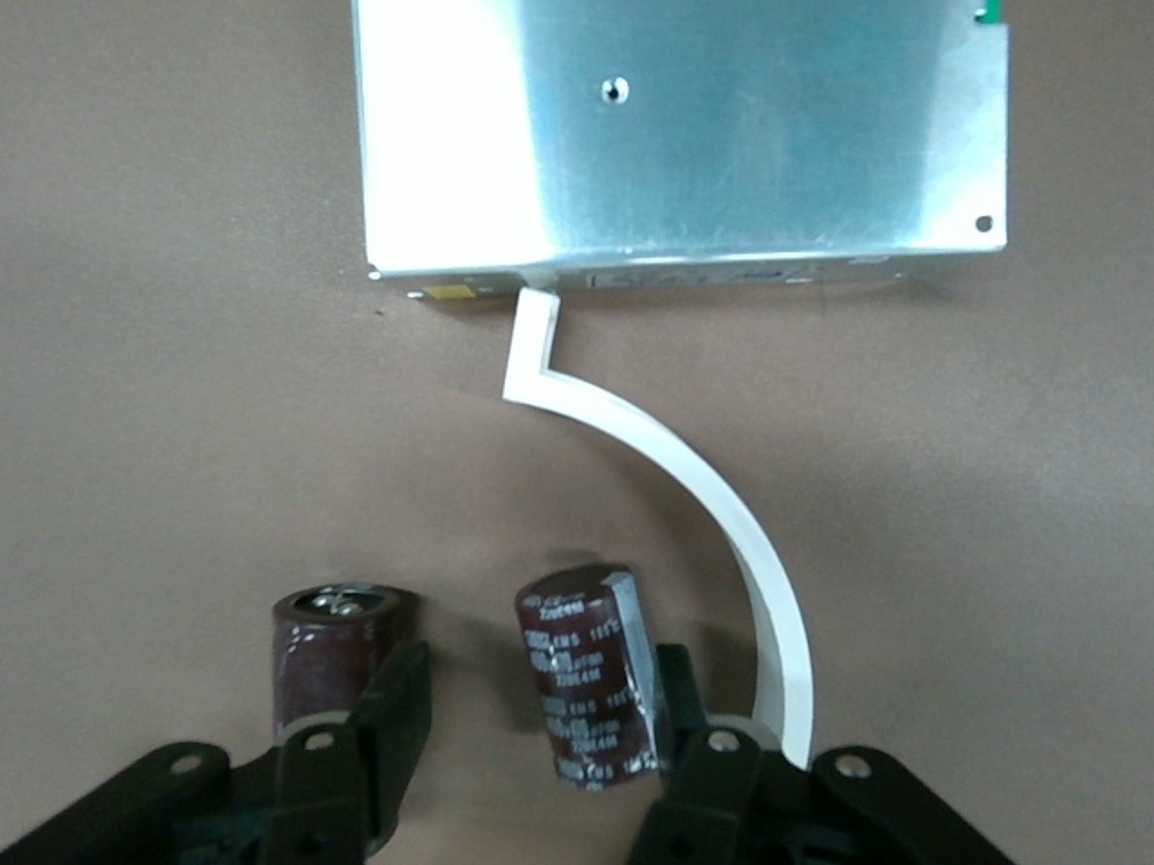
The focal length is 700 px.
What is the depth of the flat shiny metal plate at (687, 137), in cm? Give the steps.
True span ≈ 12.9 cm
Edge pixels: (361, 147), (1007, 147)
Apparent span = 1007 − 361 = 646 px
Depth = focal length × true span / apparent span = 700 × 12.9 / 646 = 14.0 cm
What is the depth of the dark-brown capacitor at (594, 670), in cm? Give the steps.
True span ≈ 5.1 cm
Edge pixels: (569, 568), (623, 783)
Apparent span = √((623 − 569)² + (783 − 568)²) = 222 px
Depth = focal length × true span / apparent span = 700 × 5.1 / 222 = 16.1 cm
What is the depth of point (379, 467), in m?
0.183
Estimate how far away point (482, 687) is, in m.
0.189
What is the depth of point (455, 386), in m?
0.181
